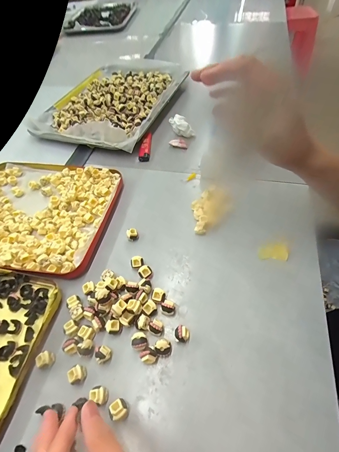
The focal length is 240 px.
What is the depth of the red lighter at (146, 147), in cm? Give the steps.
Endpoints: (147, 133), (144, 161)
True size ≈ 5.5 cm
Size in the image = √((147 − 144)² + (161 − 133)²) = 28 px
Depth = focal length × true size ÷ size in the image = 240 × 5.5 ÷ 28 = 47.1 cm
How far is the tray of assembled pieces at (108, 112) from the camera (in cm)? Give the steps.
Endpoints: (28, 131), (189, 73)
True size ≈ 39.9 cm
Size in the image = √((189 − 28)² + (131 − 73)²) = 171 px
Depth = focal length × true size ÷ size in the image = 240 × 39.9 ÷ 171 = 56.0 cm
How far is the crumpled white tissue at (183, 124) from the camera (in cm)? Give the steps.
Endpoints: (175, 114), (190, 138)
True size ≈ 5.5 cm
Size in the image = √((190 − 175)² + (138 − 114)²) = 28 px
Depth = focal length × true size ÷ size in the image = 240 × 5.5 ÷ 28 = 47.1 cm
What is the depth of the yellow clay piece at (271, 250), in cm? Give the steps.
Endpoints: (258, 251), (288, 253)
True size ≈ 3.9 cm
Size in the image = √((288 − 258)² + (253 − 251)²) = 30 px
Depth = focal length × true size ÷ size in the image = 240 × 3.9 ÷ 30 = 31.2 cm
